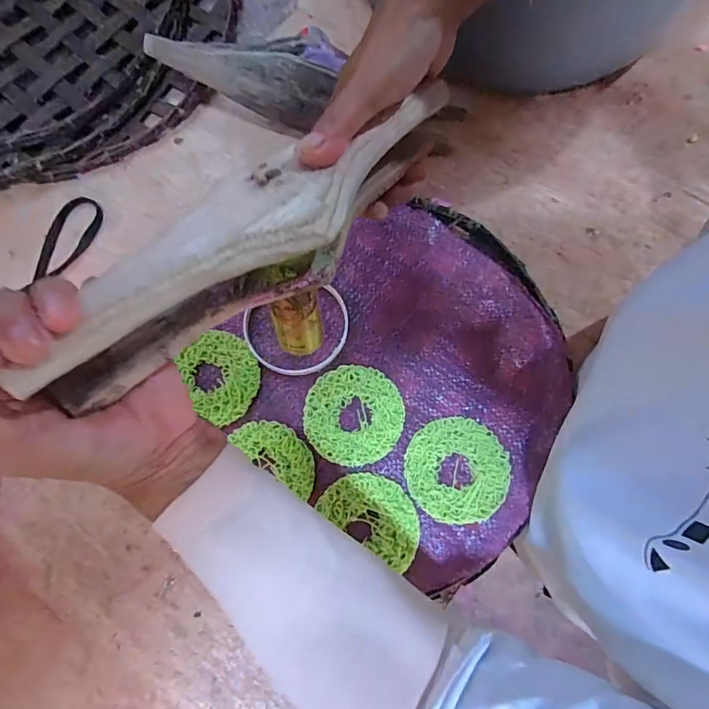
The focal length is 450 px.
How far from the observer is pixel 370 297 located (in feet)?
1.31

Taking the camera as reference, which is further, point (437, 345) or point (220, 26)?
point (220, 26)

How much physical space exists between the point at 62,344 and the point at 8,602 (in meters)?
0.31

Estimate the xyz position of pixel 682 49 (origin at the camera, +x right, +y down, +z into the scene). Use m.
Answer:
(0.331, -0.308, 0.465)

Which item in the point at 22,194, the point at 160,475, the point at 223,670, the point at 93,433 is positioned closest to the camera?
the point at 93,433

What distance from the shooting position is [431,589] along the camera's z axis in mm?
332

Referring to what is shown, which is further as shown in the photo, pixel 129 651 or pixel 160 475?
pixel 129 651

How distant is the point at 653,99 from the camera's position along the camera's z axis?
45.9 centimetres

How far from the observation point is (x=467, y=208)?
1.414ft

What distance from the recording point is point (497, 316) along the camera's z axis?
392mm

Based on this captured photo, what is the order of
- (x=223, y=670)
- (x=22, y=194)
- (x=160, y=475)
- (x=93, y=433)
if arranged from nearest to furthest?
(x=93, y=433) → (x=160, y=475) → (x=223, y=670) → (x=22, y=194)

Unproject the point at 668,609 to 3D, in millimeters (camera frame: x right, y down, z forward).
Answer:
(132, 107, 191)

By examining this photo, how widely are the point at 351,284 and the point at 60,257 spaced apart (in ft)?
0.89

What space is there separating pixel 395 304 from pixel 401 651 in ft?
0.85

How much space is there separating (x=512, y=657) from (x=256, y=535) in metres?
0.14

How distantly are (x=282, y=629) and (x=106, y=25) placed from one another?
56.0cm

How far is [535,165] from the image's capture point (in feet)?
1.46

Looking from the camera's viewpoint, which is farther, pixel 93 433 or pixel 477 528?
pixel 477 528

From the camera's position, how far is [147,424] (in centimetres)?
22.1

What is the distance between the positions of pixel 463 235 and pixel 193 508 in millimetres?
318

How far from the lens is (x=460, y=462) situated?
0.36m

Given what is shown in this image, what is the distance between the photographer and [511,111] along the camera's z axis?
45.5 cm

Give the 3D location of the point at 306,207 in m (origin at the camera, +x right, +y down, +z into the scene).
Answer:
(-0.023, -0.071, 0.217)
